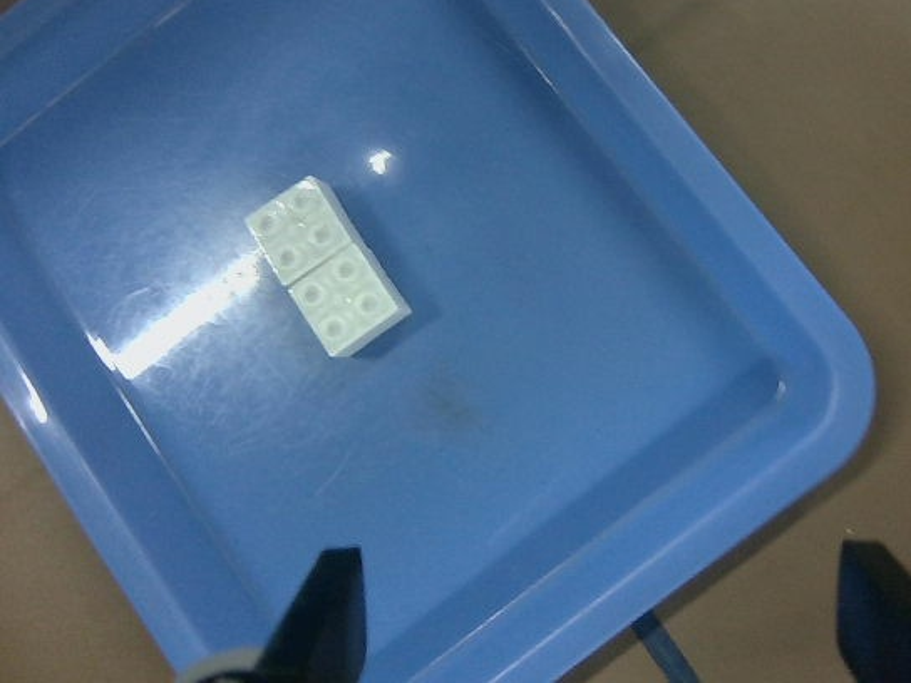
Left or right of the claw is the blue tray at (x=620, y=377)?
Easy: right.

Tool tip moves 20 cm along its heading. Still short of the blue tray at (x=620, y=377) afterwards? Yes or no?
no

